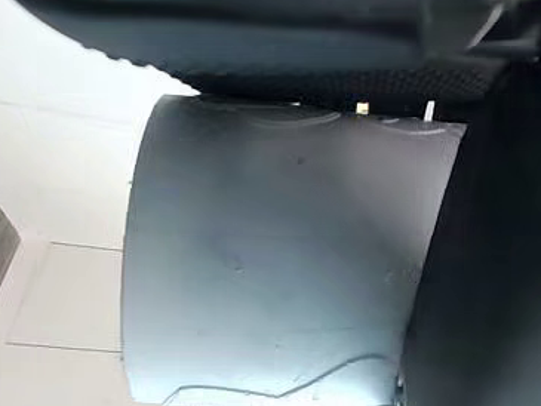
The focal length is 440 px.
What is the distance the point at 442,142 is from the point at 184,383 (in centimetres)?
6.6

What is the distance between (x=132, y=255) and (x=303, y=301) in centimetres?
3.1

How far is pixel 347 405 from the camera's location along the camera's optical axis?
79 mm

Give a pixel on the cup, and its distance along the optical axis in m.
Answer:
(276, 249), 0.079 m

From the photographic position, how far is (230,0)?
5.4 cm

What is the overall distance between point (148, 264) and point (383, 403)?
49 millimetres

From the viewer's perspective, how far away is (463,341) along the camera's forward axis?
5.6 centimetres

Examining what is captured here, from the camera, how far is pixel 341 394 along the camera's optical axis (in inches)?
3.09

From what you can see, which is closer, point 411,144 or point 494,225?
point 494,225

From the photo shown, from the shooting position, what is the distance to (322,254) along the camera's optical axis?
0.255 feet

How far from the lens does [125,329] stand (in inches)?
3.26

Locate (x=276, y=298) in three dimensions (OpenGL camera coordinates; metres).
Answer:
(0.001, -0.017, -0.078)

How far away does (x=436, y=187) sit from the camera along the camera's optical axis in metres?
0.075

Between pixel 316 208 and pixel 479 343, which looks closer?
pixel 479 343

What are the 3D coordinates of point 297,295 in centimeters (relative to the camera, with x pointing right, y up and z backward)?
(0.5, -1.6, -7.8)

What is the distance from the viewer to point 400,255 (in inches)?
2.98
